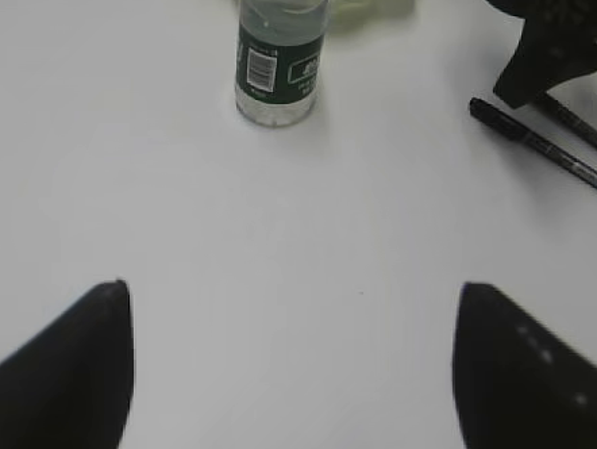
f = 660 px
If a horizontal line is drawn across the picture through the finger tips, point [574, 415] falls below it.
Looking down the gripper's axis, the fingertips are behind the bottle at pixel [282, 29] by 12.5in.
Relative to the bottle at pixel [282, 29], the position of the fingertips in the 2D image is lower.
